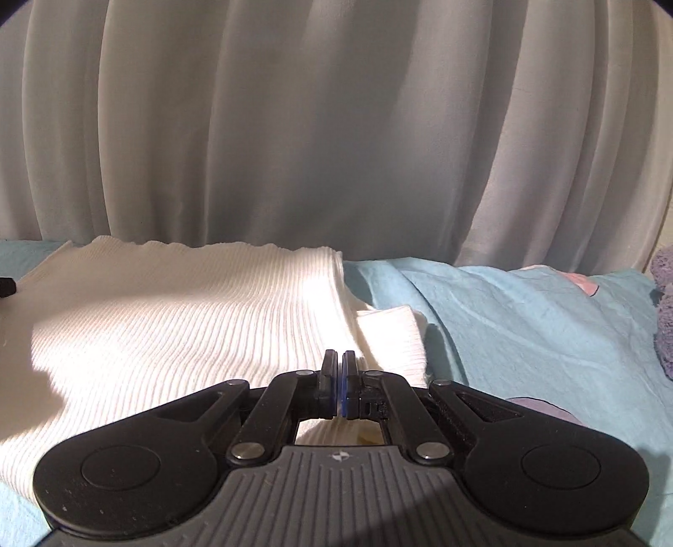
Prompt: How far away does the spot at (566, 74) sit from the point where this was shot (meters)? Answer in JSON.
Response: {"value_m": 0.261}

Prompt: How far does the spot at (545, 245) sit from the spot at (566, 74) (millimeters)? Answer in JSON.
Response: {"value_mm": 265}

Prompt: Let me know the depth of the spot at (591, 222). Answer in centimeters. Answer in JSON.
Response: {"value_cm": 38.9}

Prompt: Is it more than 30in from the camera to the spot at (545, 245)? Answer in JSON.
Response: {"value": false}

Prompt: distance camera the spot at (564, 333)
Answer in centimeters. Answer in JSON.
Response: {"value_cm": 22.2}

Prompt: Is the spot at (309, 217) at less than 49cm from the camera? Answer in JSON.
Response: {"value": true}

